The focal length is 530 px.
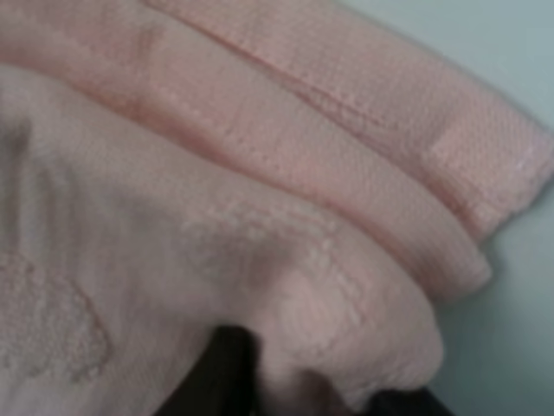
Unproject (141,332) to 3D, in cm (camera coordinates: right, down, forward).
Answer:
(-2.8, 2.5, 10.9)

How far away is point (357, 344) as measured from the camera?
8.4 centimetres

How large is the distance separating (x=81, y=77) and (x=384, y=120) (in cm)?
5.5

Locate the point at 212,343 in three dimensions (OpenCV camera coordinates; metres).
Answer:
(-0.013, 0.027, 0.106)

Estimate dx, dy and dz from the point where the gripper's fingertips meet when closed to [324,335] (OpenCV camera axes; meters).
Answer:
(0.005, -0.009, -0.035)

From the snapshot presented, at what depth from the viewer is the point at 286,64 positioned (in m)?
0.10

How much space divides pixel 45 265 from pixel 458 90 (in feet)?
0.28

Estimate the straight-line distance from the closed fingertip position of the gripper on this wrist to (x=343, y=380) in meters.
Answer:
0.03

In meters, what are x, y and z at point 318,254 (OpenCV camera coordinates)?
(0.006, 0.007, 0.085)

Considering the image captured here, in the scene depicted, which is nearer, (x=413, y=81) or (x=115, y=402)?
(x=413, y=81)

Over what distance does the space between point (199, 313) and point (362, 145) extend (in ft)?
0.15

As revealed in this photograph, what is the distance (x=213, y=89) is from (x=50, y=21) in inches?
1.22

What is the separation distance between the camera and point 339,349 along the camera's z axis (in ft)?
0.28

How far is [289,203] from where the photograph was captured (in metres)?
0.09

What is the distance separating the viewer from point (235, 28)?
0.310 feet

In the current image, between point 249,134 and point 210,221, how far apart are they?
0.063 feet

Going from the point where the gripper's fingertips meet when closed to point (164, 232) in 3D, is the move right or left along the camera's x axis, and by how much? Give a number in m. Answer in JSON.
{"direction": "left", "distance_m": 0.022}

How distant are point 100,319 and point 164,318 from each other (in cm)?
1.5

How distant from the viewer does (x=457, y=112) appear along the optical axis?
9.3 cm

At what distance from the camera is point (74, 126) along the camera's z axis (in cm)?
8.9

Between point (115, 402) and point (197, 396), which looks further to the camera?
point (115, 402)

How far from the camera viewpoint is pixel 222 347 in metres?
0.10

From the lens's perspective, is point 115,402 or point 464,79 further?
point 115,402

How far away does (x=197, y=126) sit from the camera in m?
0.10
